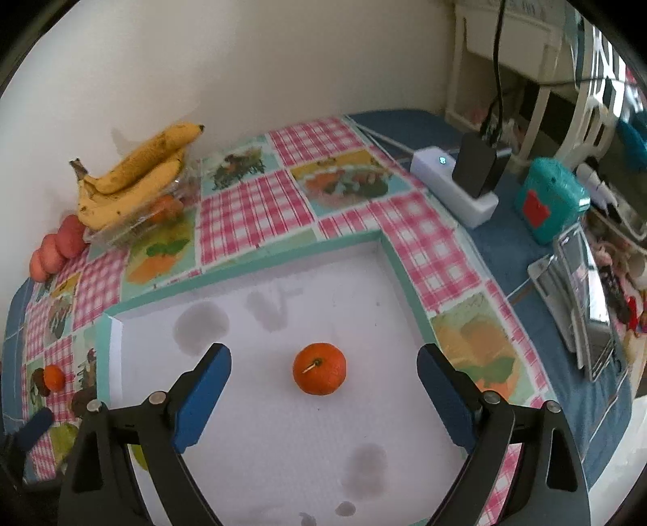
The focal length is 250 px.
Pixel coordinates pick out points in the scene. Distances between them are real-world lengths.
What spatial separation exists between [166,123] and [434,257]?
16.76 inches

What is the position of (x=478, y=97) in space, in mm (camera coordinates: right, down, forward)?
(340, -393, 352)

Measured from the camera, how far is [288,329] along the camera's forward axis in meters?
0.19

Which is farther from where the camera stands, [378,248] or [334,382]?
[378,248]

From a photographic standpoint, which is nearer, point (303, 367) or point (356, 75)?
point (303, 367)

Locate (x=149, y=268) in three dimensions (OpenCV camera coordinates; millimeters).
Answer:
(-200, -11, 236)

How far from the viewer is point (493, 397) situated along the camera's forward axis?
64 millimetres

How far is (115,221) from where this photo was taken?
0.714 ft

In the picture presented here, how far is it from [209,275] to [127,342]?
5.08 inches

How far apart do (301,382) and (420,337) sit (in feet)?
0.30

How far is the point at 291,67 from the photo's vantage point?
11.32 inches

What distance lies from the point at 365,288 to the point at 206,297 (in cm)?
14.1

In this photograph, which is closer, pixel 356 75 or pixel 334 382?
pixel 334 382

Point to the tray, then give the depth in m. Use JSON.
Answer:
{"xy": [283, 437], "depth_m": 0.152}

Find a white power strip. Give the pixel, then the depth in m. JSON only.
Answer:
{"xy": [453, 184], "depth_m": 0.231}

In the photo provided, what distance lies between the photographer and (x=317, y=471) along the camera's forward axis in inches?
5.40

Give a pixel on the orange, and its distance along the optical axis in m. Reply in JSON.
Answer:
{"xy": [319, 374], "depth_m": 0.146}

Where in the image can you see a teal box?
(550,200)

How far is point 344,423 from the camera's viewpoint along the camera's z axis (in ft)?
0.51

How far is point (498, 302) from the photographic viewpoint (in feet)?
0.62

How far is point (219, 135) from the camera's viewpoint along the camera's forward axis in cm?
33.9
